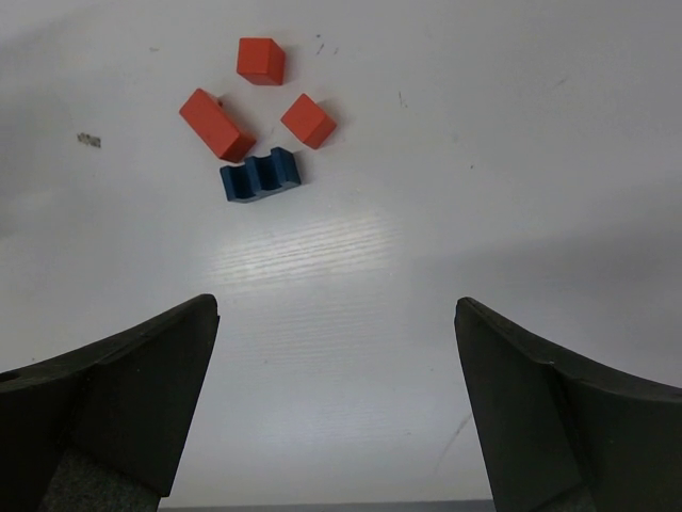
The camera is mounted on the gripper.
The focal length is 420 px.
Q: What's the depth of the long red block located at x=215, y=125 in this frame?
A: 355 mm
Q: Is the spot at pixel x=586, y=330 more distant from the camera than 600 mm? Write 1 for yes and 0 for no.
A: 0
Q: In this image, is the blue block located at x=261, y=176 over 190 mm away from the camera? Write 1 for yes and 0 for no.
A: 1
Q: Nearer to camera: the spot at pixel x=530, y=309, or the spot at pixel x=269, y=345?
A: the spot at pixel x=530, y=309
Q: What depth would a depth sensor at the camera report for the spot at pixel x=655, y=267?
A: 301 mm
